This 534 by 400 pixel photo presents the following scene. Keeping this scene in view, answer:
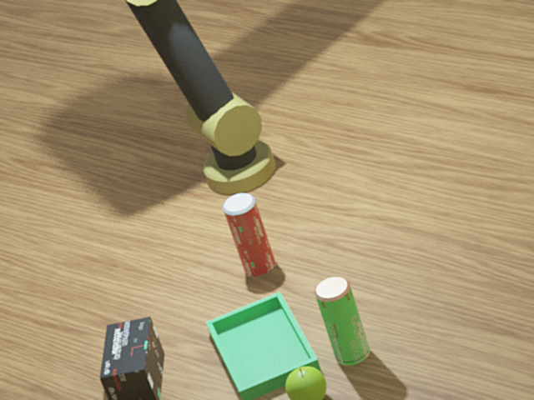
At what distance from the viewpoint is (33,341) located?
10.380ft

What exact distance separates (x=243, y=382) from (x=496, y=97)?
761 mm

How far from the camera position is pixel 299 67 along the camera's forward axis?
11.905ft

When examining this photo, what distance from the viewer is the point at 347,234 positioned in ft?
10.41

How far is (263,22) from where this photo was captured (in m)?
3.80

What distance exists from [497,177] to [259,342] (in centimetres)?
49.7

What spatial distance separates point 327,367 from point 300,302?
174mm

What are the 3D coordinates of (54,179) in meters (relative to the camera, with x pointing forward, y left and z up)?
(3.539, 0.382, 0.037)

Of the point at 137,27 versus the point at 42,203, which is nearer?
the point at 42,203

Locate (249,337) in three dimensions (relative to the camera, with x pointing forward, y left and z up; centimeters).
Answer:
(301.9, 2.8, -21.2)

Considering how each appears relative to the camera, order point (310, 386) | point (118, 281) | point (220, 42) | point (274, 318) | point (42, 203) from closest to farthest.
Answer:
point (310, 386), point (274, 318), point (118, 281), point (42, 203), point (220, 42)

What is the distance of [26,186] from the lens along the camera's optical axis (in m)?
3.55

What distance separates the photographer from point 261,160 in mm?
3347

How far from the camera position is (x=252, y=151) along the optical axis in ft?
10.98

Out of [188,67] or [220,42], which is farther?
[220,42]

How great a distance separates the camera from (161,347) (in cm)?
303.3

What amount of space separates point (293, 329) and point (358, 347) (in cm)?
15.4
